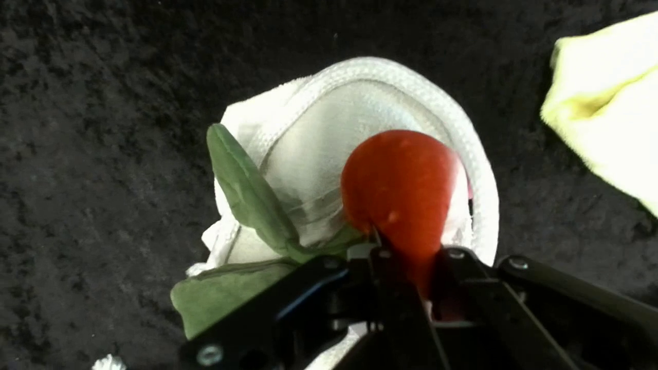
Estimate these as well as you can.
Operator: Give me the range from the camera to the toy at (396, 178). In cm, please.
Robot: Roughly 14.2 centimetres from the viewpoint.
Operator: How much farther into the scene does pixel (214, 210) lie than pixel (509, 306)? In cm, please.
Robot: I'd say 19.5 centimetres.
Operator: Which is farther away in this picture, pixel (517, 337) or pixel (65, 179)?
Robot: Pixel (65, 179), by depth.
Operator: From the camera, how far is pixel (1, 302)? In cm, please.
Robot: 29.4 centimetres, roughly.
